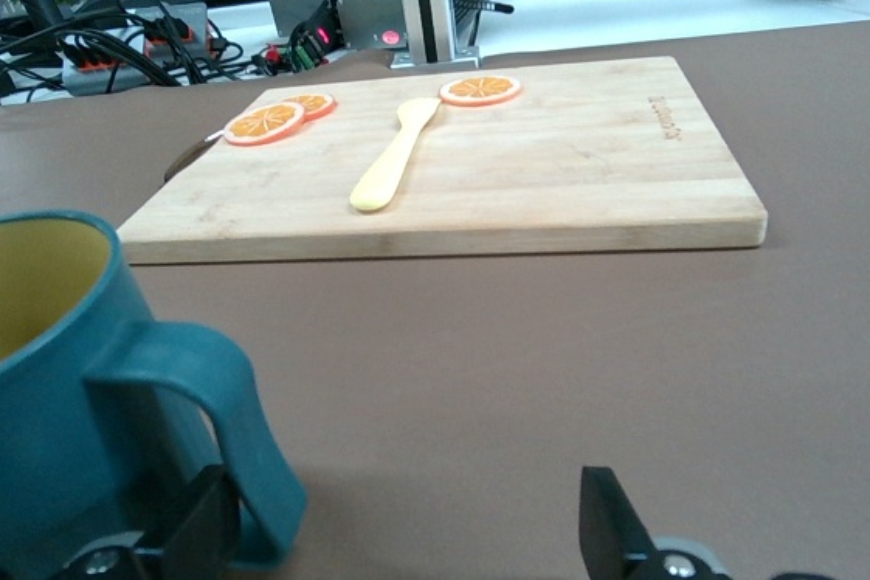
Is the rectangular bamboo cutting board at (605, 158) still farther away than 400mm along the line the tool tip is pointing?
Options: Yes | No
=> No
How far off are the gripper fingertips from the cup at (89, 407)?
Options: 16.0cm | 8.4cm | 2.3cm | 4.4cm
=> 8.4cm
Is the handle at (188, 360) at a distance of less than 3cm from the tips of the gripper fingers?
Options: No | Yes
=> No
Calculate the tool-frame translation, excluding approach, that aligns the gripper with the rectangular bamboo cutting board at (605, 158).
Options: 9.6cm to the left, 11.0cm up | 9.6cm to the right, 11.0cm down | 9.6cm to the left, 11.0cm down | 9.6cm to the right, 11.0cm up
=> 9.6cm to the right, 11.0cm up
